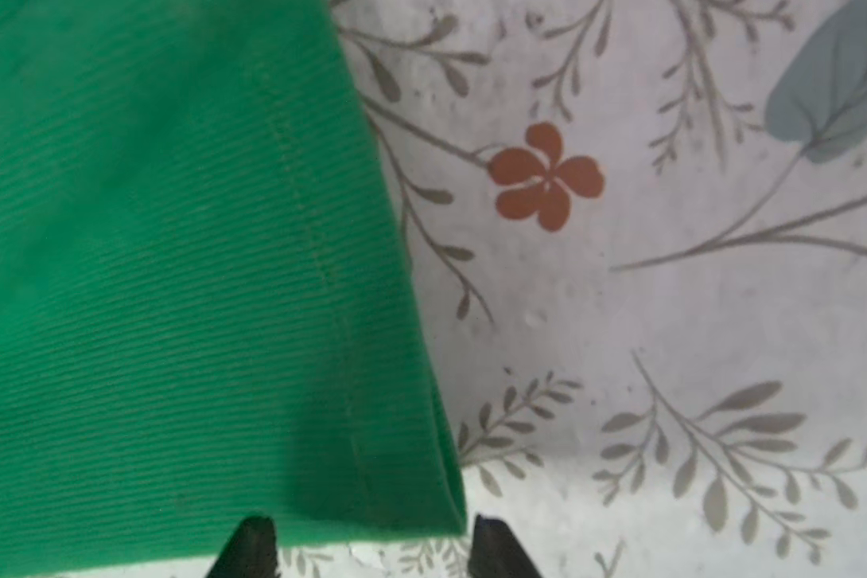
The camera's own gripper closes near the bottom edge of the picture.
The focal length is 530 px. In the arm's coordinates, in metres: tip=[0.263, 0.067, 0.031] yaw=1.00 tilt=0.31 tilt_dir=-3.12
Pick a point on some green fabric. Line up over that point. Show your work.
Green fabric: pixel (16, 312)
Where the gripper would land: (383, 485)
Gap right in the image ≈ -0.077 m
Gap up in the image ≈ 0.033 m
Image right, in the arm's axes = (cos(yaw), sin(yaw)) = (cos(1.00), sin(1.00)) = (0.540, 0.841)
Image up, in the arm's axes = (-sin(yaw), cos(yaw)) = (-0.841, 0.540)
Move = gap right × image right + gap up × image up = -0.077 × (0.540, 0.841) + 0.033 × (-0.841, 0.540) = (-0.069, -0.047) m
New position = tip + move = (0.263, 0.067) + (-0.069, -0.047) = (0.194, 0.020) m
Distance to move = √((-0.069)² + (-0.047)²) = 0.083 m
Lined up to begin with (within 0.02 m)? 0.083 ≥ 0.02, so no
